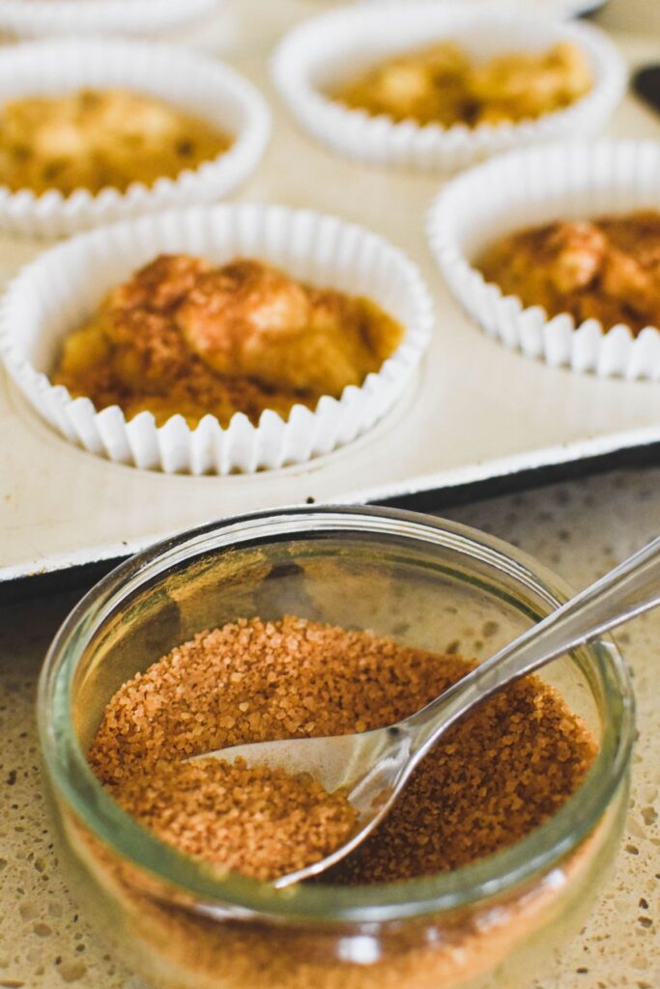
Operator: Depth reading at the rim of glass bowl at pixel [325, 897]?
(A) 22cm (B) 48cm (C) 10cm
Robot: A
Operator: Sanity check: how long is the rim of glass bowl at pixel [325, 897] really?
(A) 9cm (B) 17cm
Robot: A
